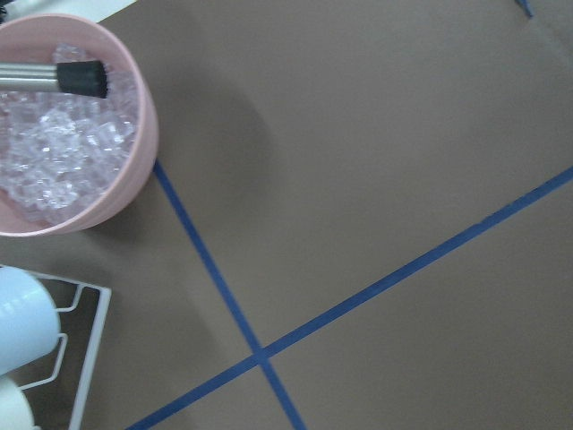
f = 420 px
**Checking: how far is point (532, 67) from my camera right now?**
It's roughly 396 millimeters from the lens.

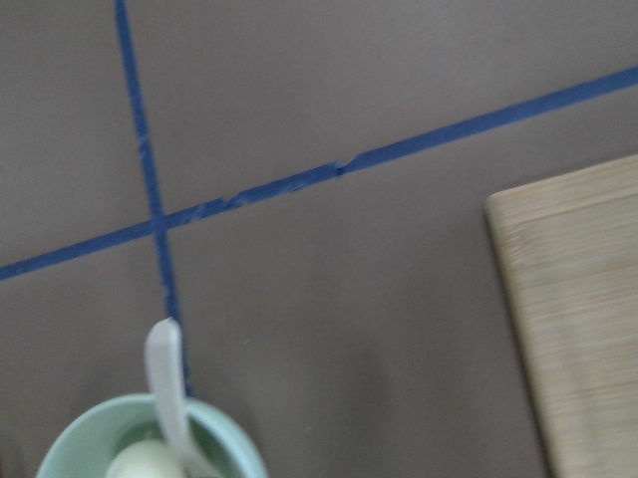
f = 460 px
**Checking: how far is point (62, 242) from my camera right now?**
It's roughly 329 millimeters from the lens.

